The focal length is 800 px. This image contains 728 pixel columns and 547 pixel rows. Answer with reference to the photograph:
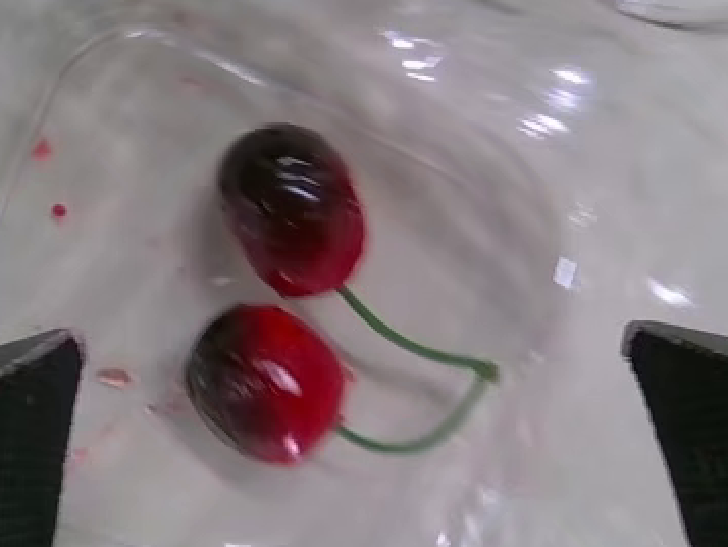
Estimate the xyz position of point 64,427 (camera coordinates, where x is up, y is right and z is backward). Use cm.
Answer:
(-1.8, -3.6, -9.1)

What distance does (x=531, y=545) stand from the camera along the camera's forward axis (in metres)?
0.175

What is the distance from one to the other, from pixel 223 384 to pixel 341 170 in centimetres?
4.4

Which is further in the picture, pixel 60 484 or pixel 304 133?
pixel 304 133

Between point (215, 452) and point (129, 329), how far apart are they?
0.099 feet

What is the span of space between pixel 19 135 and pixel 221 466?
0.074m

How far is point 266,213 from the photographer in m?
0.137

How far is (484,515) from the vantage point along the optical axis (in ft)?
0.566

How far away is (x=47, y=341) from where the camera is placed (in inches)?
3.55

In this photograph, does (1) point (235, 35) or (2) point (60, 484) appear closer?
(2) point (60, 484)

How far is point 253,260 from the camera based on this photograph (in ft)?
0.475

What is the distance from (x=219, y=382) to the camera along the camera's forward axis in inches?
5.52

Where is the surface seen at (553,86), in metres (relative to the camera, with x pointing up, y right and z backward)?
(0.039, 0.039, -0.169)

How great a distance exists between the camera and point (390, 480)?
167 millimetres

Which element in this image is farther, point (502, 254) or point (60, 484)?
point (502, 254)

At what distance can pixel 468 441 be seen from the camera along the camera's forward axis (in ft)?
0.559

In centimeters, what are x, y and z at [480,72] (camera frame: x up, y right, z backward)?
(4.0, 2.3, -16.4)

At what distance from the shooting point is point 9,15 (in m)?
0.136

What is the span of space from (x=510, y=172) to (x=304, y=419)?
0.066 meters

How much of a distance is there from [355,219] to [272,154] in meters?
0.020

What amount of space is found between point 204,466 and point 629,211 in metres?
0.104
